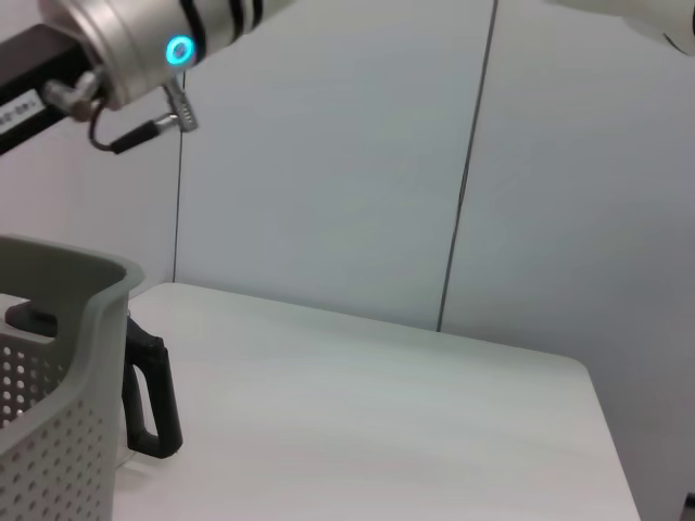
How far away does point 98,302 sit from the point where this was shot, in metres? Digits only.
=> 0.314
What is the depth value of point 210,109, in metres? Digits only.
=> 0.859
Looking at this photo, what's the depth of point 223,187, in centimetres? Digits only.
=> 88.3
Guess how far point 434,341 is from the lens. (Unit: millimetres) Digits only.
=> 835
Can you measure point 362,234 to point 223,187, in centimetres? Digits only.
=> 19.6
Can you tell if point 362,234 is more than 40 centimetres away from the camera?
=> yep
